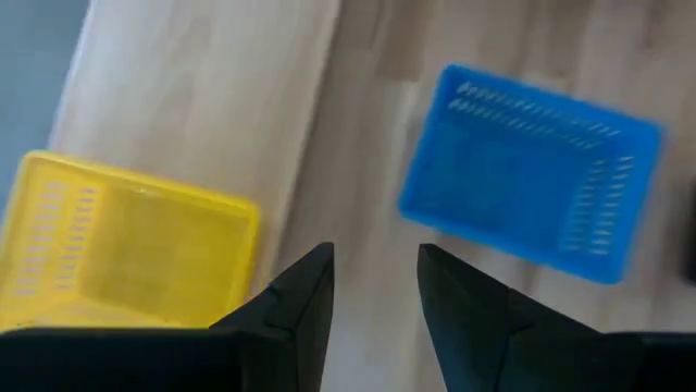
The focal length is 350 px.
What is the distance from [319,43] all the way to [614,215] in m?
0.251

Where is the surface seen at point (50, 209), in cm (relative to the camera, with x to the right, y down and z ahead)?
(-21.3, 0.7, 24.7)

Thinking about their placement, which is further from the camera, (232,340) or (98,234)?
(98,234)

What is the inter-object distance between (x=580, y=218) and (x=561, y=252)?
3.1 centimetres

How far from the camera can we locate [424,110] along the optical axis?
1.013ft

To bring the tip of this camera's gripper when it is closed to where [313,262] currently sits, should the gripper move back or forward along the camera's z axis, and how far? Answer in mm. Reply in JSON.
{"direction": "back", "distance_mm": 21}

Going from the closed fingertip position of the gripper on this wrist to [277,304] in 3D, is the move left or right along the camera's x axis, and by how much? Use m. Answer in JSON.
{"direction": "left", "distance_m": 0.024}

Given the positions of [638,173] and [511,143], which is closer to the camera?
[638,173]

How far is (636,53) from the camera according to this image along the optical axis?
300 mm

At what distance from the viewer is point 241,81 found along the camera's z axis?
0.910 ft

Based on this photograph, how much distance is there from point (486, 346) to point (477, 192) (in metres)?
0.250

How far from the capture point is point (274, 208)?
0.263 metres

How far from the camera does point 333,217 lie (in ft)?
1.007

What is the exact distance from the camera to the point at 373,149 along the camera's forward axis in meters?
0.309

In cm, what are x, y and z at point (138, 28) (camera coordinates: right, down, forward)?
(-17.4, -14.0, 28.7)

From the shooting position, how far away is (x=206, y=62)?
0.922 ft

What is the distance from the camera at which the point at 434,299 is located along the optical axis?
3.57 inches

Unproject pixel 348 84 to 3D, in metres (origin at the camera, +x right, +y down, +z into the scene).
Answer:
(-0.002, -0.103, 0.315)

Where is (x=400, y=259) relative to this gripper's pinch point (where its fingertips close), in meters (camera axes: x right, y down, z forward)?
(0.033, 0.032, 0.191)

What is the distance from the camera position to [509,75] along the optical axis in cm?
30.6

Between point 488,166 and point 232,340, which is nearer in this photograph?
point 232,340

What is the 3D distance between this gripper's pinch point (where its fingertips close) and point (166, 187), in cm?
15.2

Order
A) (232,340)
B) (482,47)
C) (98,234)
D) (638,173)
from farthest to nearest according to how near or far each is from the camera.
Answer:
(482,47) > (98,234) > (638,173) > (232,340)

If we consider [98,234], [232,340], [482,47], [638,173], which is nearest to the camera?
[232,340]

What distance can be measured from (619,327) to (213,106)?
372 mm

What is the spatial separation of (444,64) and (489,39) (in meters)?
0.046

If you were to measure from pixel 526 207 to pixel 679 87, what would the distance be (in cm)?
16.4
